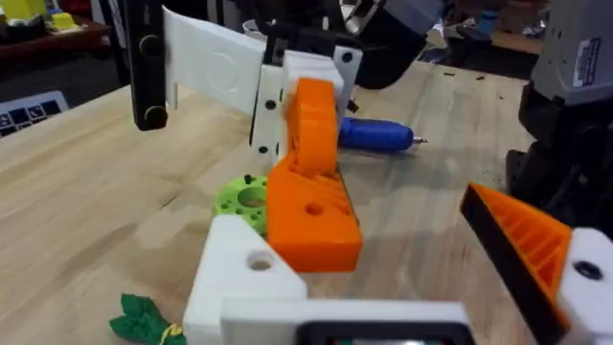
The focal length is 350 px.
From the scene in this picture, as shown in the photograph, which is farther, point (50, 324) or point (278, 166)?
point (50, 324)

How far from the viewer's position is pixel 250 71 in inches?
10.59

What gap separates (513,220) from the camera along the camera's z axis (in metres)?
0.160

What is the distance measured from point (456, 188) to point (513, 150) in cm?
14.3

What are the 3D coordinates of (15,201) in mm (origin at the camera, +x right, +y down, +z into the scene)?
(-342, 30, 414)

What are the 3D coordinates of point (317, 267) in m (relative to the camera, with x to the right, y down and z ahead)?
(0.006, 0.038, 0.145)

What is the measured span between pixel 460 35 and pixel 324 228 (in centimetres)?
160.8

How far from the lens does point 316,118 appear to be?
6.85 inches

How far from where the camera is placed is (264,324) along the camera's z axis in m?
0.110

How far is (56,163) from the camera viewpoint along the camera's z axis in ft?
1.572

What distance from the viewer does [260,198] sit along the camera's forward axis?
42.2cm

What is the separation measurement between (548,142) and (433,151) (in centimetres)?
18.1

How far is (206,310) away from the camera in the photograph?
11.9 cm

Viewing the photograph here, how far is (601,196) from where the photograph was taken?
361 mm

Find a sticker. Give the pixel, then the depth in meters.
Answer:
(584, 53), 0.316 meters

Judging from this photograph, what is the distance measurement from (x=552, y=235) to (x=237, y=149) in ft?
1.447

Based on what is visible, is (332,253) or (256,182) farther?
(256,182)

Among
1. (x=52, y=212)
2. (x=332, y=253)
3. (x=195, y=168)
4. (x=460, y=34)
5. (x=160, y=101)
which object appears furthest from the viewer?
(x=460, y=34)
